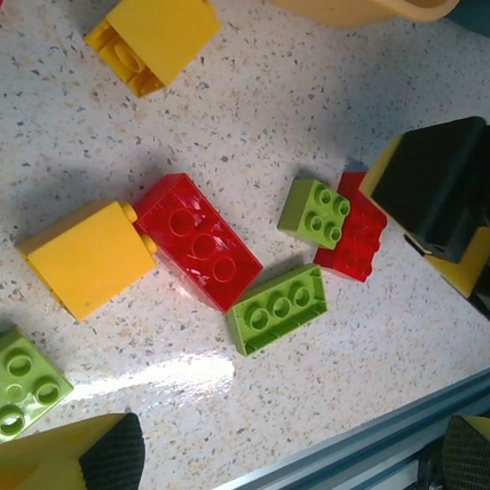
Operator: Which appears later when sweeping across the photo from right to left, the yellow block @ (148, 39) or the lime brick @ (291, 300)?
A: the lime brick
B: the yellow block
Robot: B
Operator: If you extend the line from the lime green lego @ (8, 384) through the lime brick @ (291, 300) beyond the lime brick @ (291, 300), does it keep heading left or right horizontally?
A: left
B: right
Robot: B
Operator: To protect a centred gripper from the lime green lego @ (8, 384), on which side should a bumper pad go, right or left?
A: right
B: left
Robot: B
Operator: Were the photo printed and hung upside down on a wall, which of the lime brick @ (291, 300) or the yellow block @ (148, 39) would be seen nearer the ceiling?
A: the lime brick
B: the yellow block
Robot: A
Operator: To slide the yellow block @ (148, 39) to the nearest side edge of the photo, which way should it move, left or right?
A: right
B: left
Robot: B
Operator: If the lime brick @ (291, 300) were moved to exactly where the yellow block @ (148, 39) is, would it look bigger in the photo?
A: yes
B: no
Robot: A
